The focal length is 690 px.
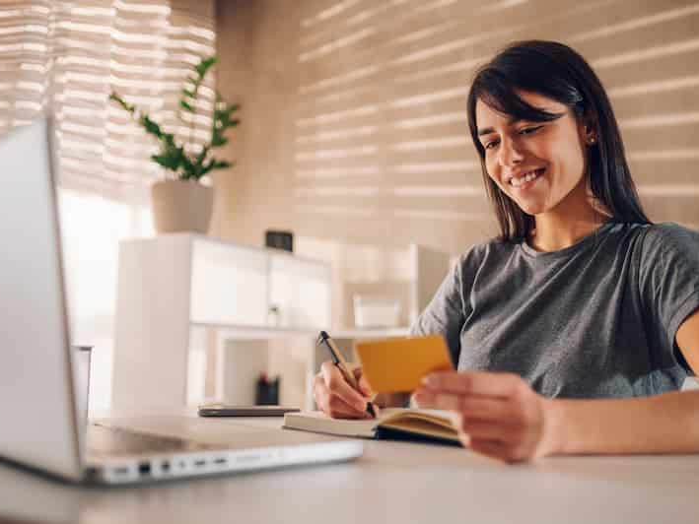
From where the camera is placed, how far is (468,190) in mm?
3185

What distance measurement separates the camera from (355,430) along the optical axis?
92 centimetres

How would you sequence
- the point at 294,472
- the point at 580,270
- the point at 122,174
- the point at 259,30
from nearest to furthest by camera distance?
the point at 294,472 → the point at 580,270 → the point at 122,174 → the point at 259,30

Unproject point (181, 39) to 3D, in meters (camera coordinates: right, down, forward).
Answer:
(-0.90, -1.19, 3.72)

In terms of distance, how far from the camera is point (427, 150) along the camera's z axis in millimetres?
3333

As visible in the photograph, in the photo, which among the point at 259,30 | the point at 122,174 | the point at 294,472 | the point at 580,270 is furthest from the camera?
the point at 259,30

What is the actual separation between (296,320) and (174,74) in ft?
4.67

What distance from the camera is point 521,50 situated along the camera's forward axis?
4.31 ft

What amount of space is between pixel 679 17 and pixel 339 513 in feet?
9.46

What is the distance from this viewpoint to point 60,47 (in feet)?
10.1

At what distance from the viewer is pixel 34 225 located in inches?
19.1

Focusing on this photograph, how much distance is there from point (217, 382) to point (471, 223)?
57.0 inches

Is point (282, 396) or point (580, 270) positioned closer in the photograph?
point (580, 270)

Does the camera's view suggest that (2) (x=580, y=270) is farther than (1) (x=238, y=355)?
No

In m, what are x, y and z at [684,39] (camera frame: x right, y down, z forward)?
(1.33, -0.88, 2.72)

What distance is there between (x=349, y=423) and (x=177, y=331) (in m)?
1.96

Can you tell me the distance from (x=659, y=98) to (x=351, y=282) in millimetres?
1619

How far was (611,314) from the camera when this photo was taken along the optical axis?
4.09 ft

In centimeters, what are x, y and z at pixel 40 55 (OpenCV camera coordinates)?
(-132, -88, 298)

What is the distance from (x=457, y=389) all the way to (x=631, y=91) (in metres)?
2.60

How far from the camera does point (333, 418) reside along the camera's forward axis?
1121 millimetres

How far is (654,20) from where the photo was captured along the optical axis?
279 centimetres

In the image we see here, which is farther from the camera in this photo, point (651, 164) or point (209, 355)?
point (209, 355)
